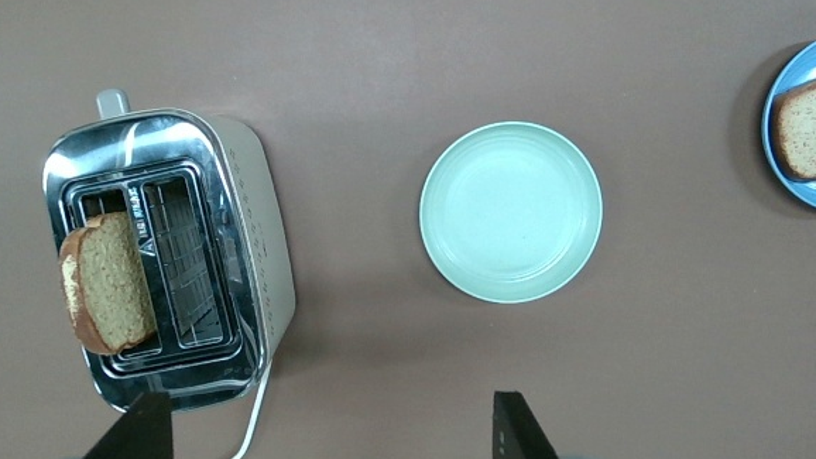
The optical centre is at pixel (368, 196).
Estimate the camera-relative 3D coordinates of the bread slice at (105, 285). Units: millimeters. Axes: x forward, y right, z down.
(417, -202, 68)
Along the camera axes (x forward, y right, z down), how far is the toaster from the camera in each direction? Give signed values in millimeters.
(432, -144, -16)
